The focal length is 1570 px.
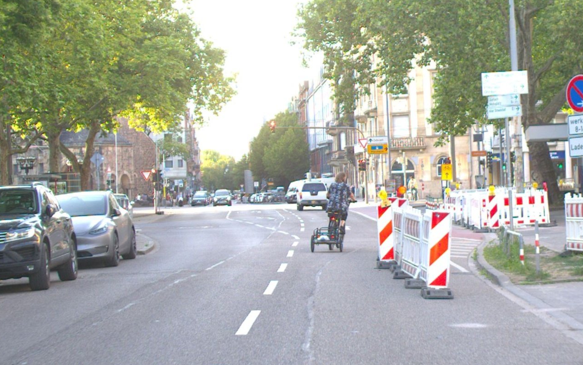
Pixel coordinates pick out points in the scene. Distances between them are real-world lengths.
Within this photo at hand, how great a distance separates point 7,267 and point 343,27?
47.4m

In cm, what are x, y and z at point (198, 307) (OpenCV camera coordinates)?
(-115, 153, 1938)

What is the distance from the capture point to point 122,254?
105 ft

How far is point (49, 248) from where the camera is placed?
2428 centimetres

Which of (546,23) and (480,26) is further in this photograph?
(546,23)

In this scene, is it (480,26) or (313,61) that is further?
(313,61)

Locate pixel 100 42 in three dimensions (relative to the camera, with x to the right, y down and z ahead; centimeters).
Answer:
(-966, -699, 7977)

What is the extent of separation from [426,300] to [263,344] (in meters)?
5.97

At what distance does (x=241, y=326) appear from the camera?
54.8 ft

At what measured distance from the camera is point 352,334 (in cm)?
1587

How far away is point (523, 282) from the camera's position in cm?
2391

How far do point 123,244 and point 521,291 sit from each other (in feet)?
39.0

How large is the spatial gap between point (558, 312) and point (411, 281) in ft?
20.0

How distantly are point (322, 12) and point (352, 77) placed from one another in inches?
203

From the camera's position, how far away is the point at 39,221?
24.8 meters

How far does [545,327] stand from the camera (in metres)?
16.7

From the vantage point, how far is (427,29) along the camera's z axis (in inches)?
2619

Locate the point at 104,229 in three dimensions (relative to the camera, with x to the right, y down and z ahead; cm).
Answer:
(-381, 94, 3201)

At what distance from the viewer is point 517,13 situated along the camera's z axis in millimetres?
66465

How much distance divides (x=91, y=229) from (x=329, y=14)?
37988 mm
